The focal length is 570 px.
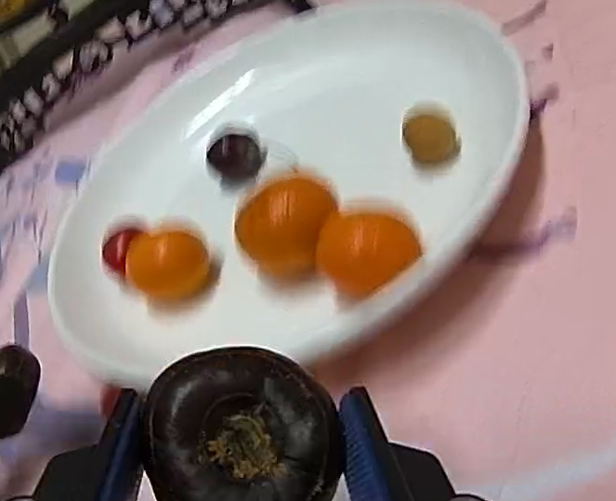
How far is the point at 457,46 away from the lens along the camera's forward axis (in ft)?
0.885

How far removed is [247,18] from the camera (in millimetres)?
480

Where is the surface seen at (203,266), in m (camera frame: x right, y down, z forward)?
(-0.046, 0.007, 0.250)

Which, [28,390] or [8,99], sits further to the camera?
[8,99]

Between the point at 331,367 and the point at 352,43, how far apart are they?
0.203 meters

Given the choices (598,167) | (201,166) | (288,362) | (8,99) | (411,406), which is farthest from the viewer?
(8,99)

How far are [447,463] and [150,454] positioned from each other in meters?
0.101

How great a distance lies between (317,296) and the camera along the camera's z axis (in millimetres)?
228

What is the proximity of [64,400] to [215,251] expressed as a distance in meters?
0.111

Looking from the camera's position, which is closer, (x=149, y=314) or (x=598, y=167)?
(x=598, y=167)

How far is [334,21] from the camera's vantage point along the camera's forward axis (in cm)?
33.3

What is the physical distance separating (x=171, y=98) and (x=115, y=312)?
15.8 cm

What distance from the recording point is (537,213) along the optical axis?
0.212m

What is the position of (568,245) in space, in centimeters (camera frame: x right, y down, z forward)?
(9.7, -0.2, 19.6)

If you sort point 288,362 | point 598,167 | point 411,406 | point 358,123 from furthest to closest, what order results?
point 358,123 > point 598,167 > point 411,406 > point 288,362

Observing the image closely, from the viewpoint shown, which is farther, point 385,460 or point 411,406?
point 411,406

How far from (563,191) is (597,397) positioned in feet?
0.289

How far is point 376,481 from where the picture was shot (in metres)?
0.090

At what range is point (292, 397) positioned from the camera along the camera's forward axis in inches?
4.49

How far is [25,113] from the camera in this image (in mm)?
506

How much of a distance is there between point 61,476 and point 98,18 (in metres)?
0.470

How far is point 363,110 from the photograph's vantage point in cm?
30.0

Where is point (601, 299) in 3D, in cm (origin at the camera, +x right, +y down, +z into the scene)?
(10.1, 1.6, 17.7)
